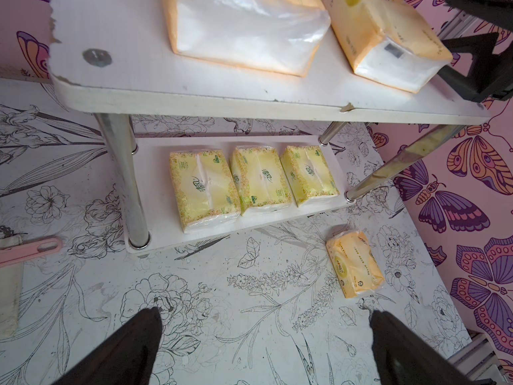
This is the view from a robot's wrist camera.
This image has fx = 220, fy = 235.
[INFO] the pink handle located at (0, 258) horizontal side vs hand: left
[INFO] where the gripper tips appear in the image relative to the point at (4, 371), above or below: above
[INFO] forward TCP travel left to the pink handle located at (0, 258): 7.0 in
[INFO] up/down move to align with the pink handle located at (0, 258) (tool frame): 5.0 in down
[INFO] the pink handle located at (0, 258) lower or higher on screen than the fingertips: higher
